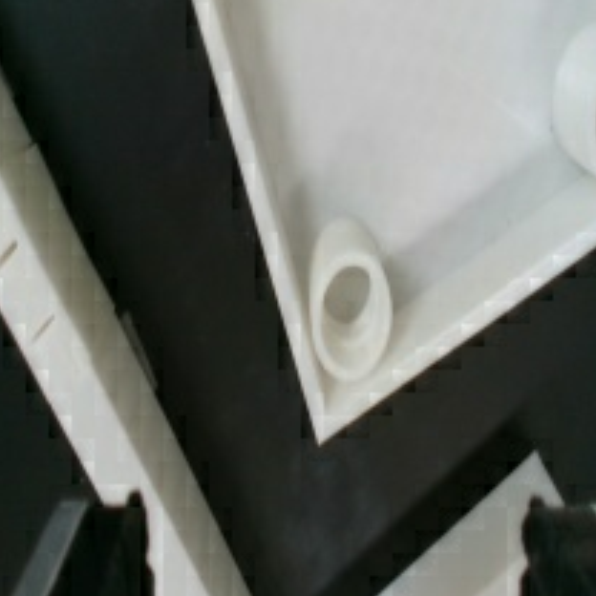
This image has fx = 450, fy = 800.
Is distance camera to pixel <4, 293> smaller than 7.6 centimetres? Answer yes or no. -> No
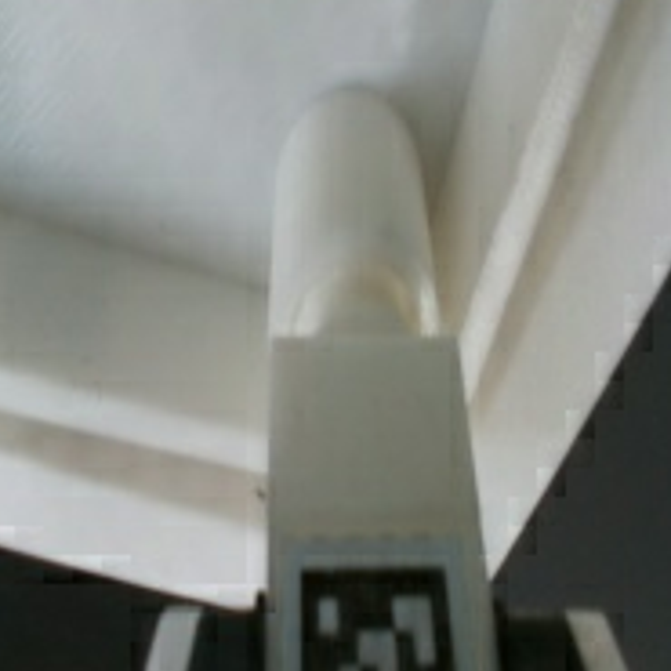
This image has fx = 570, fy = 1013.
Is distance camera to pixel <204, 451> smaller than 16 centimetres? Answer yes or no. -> Yes
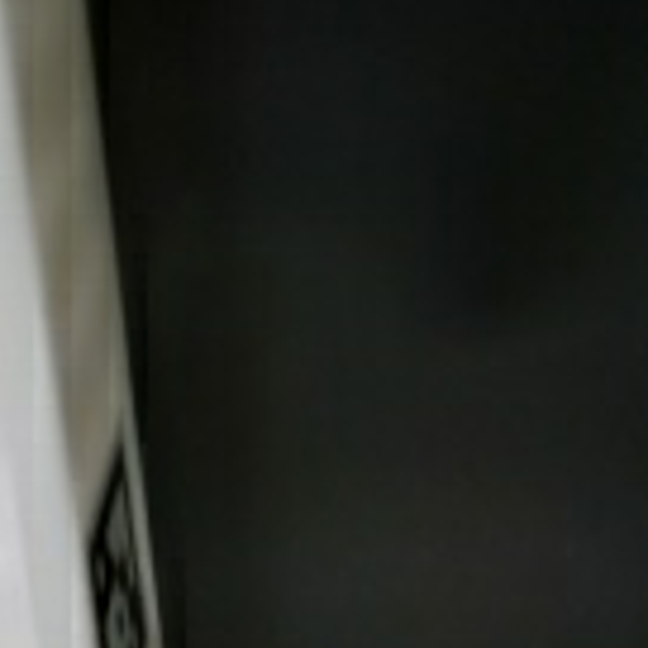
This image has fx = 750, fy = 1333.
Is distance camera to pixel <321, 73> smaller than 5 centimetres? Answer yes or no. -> No
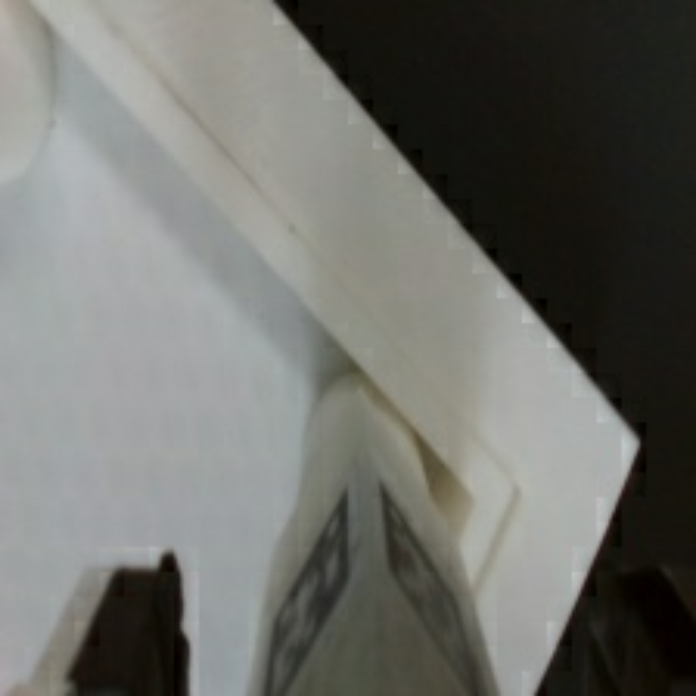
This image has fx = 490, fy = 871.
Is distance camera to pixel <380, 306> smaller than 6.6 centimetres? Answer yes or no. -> No
